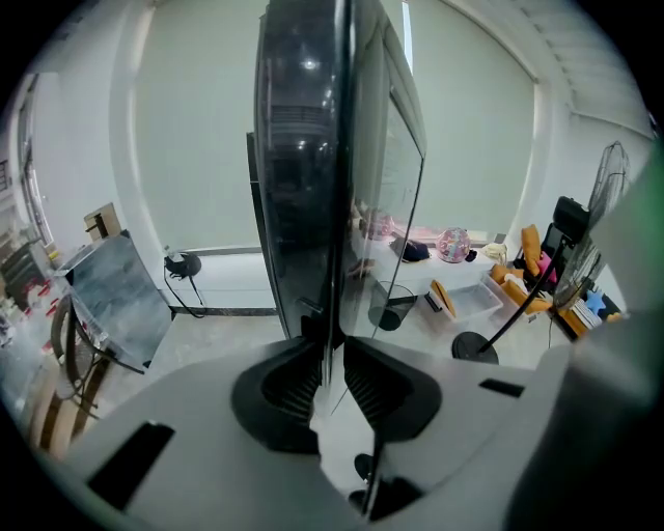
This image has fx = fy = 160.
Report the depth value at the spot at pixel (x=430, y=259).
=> about 110.0 centimeters
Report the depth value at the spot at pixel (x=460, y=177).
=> about 89.0 centimeters
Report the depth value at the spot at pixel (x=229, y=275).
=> about 90.1 centimeters
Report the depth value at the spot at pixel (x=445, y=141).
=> about 74.2 centimeters
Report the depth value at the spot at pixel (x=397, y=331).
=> about 102.2 centimeters
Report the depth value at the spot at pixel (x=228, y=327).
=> about 96.5 centimeters
